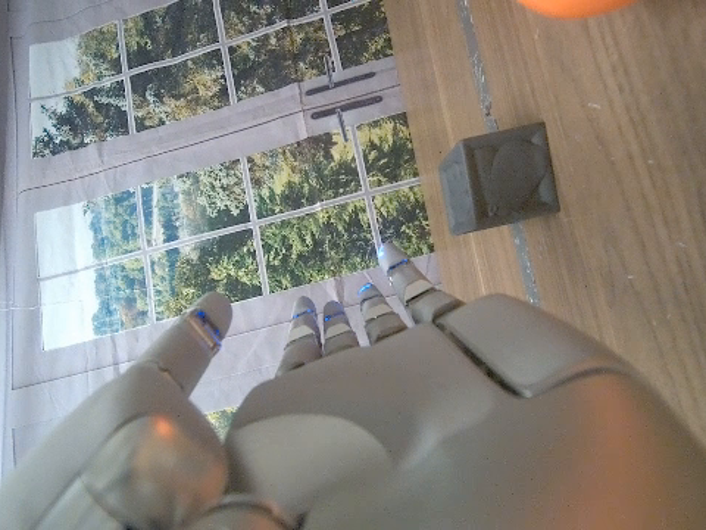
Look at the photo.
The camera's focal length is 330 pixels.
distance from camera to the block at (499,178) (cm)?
22.4 centimetres.
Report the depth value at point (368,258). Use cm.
55.3 centimetres.
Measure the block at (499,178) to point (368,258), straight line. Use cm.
33.9 centimetres.
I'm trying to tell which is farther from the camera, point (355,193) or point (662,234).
Point (355,193).
